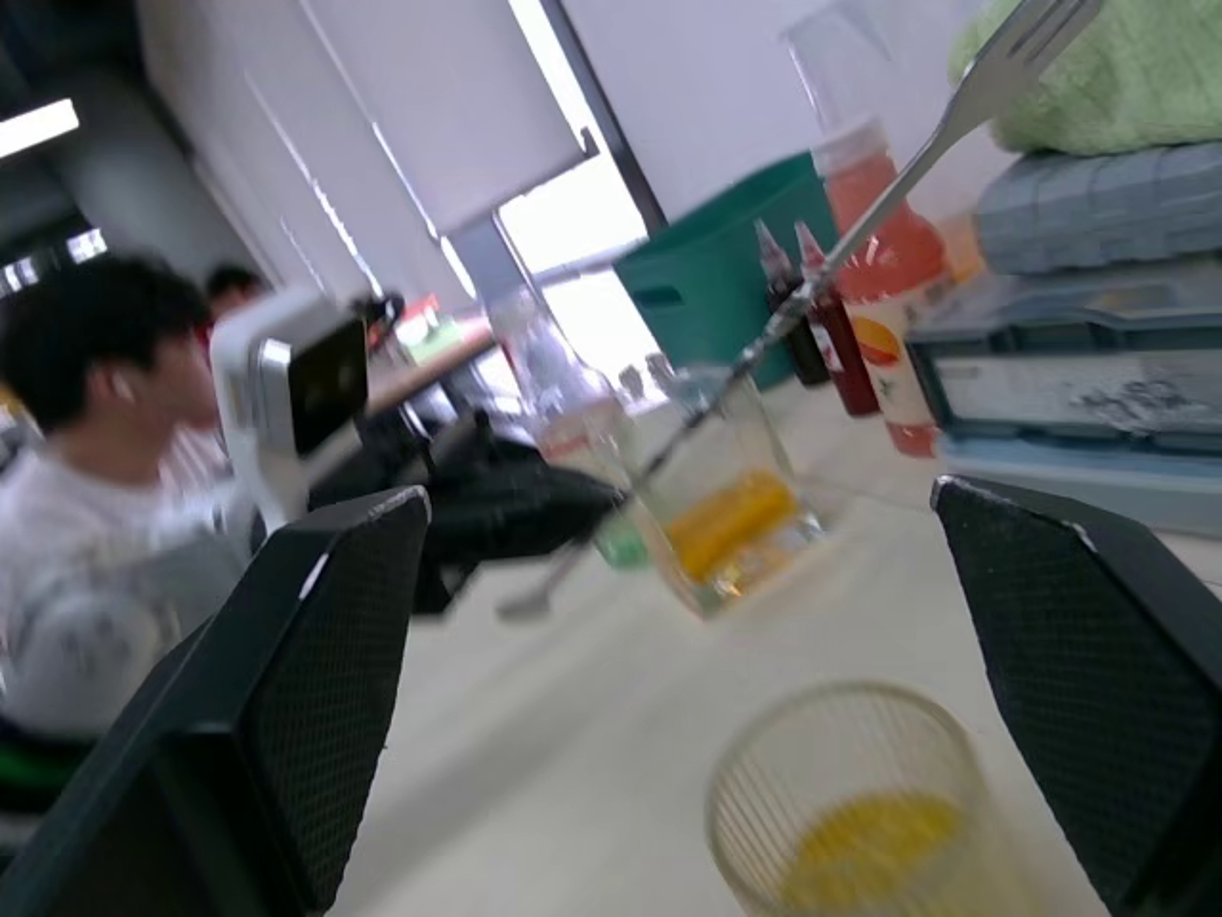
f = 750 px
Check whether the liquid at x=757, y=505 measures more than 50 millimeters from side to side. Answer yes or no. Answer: no
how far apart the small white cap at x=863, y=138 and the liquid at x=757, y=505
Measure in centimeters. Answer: Best guess: 20.5 centimeters.
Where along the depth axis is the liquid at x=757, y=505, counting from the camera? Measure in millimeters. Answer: I'd estimate 413 millimeters.
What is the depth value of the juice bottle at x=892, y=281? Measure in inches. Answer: I'd say 16.4 inches.
